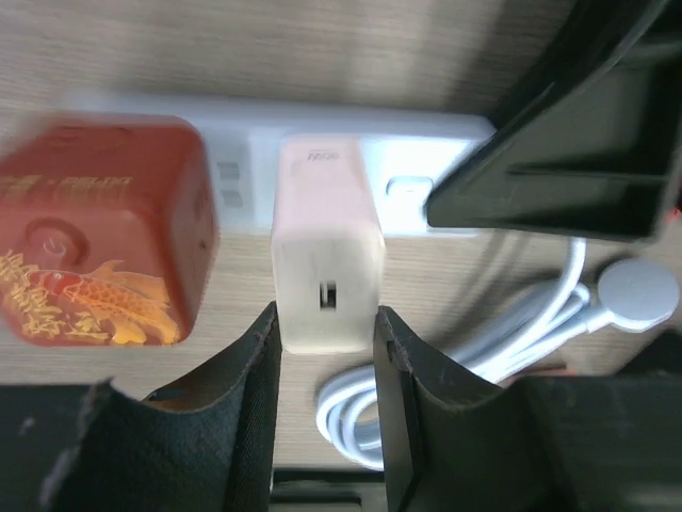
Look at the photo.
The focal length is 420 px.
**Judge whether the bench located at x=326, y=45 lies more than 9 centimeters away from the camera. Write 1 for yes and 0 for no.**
1

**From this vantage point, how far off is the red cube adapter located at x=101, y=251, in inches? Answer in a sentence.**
The range from the camera to the red cube adapter located at x=101, y=251 is 4.2 inches.

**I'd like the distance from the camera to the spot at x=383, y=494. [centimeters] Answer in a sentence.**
The spot at x=383, y=494 has a depth from the camera of 32.6 centimeters.

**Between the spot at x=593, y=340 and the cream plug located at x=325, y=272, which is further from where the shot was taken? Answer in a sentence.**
In this photo, of the cream plug located at x=325, y=272 and the spot at x=593, y=340, the more distant one is the spot at x=593, y=340.

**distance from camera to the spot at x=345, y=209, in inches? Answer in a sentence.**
Measured from the camera, the spot at x=345, y=209 is 4.6 inches away.

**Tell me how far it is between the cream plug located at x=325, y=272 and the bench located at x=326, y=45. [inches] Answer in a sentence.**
The segment joining the cream plug located at x=325, y=272 and the bench located at x=326, y=45 has a length of 4.3 inches.

